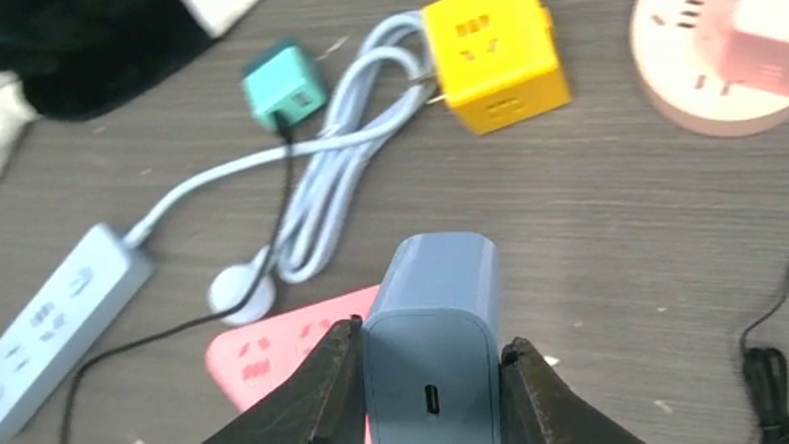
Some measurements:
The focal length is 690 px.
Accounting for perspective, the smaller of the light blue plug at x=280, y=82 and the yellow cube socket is the light blue plug.
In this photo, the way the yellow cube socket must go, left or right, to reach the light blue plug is left.
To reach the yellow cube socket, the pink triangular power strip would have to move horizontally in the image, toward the right.
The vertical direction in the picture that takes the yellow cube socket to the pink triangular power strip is down.
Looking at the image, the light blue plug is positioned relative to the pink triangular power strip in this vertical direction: up.
